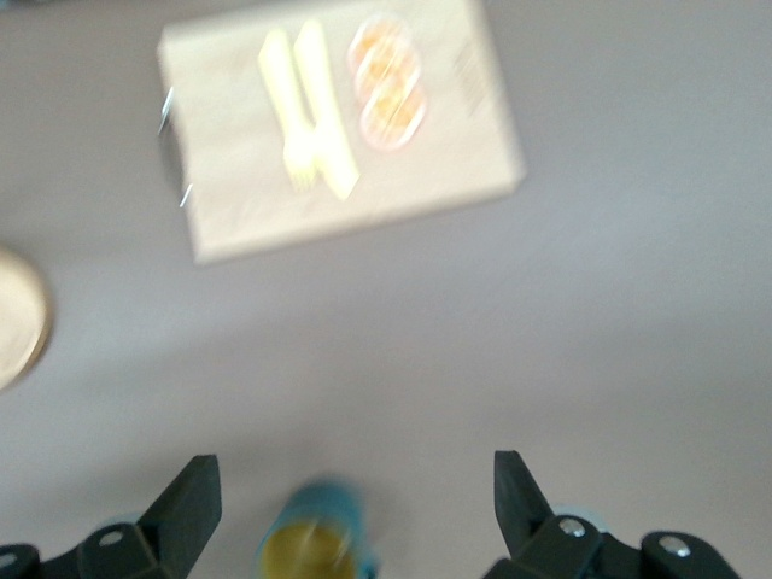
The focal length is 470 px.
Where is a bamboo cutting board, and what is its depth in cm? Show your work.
Location: (462, 159)
Edges: (180, 145), (500, 75)
Size in the image = √((500 − 180)² + (145 − 75)²) = 328 px
True size ≈ 35.0 cm
Depth = focal length × true size / size in the image = 470 × 35.0 / 328 = 50.2 cm
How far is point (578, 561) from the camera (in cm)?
9.3
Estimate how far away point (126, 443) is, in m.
0.465
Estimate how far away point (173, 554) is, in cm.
11.6
